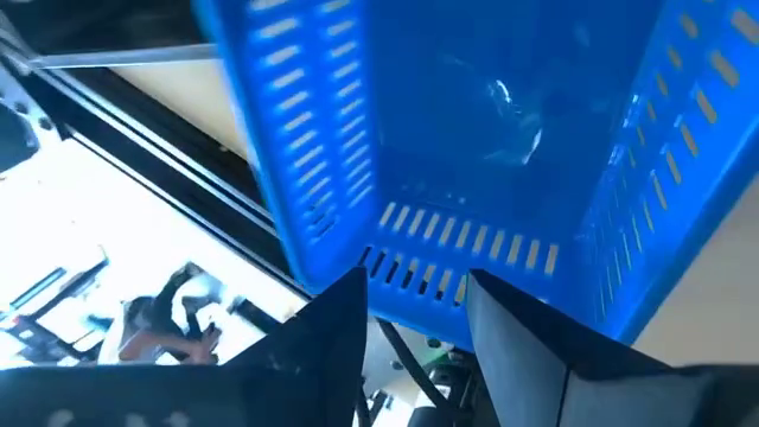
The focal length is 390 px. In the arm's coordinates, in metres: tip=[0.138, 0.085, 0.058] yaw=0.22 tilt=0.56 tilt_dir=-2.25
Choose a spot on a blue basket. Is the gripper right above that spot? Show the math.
Blue basket: pixel (474, 131)
Where the gripper would land: (492, 147)
Gap right in the image ≈ -0.009 m
Gap up in the image ≈ 0.006 m
Image right, in the arm's axes = (cos(yaw), sin(yaw)) = (cos(0.22), sin(0.22)) = (0.976, 0.218)
Image up, in the arm's axes = (-sin(yaw), cos(yaw)) = (-0.218, 0.976)
Move = gap right × image right + gap up × image up = -0.009 × (0.976, 0.218) + 0.006 × (-0.218, 0.976) = (-0.010, 0.004) m
Goal = tip + move = (0.138, 0.085) + (-0.010, 0.004) = (0.128, 0.089) m
Length of the move = √((-0.010)² + 0.004²) = 0.011 m
Lined up (within 0.02 m)? 0.011 < 0.02, so yes
